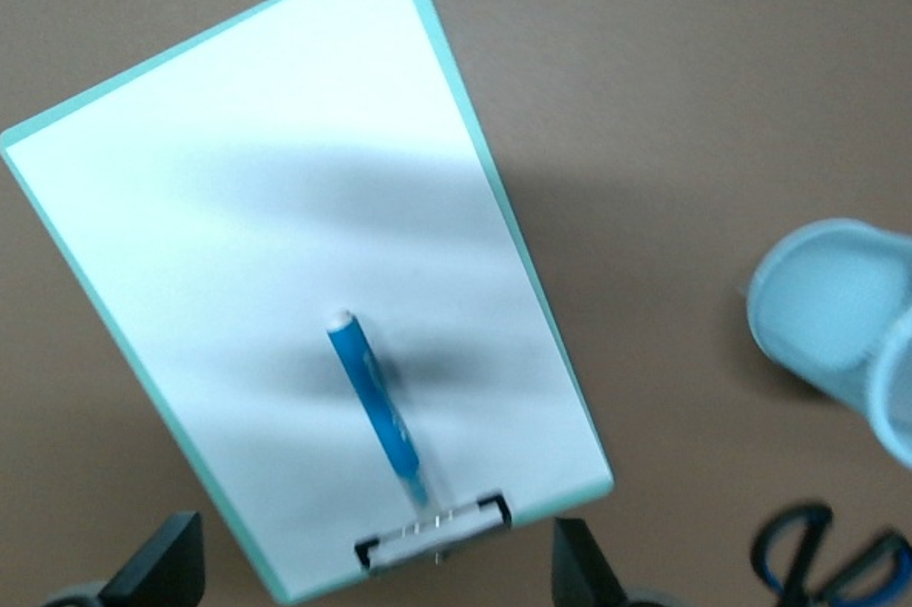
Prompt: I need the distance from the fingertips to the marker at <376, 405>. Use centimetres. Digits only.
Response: 15.7

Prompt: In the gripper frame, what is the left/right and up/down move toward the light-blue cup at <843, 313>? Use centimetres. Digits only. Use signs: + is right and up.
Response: [23.5, 4.3]

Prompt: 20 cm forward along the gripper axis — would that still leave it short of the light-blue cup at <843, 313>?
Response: No.

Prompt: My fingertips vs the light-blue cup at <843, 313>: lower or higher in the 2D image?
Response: Lower.

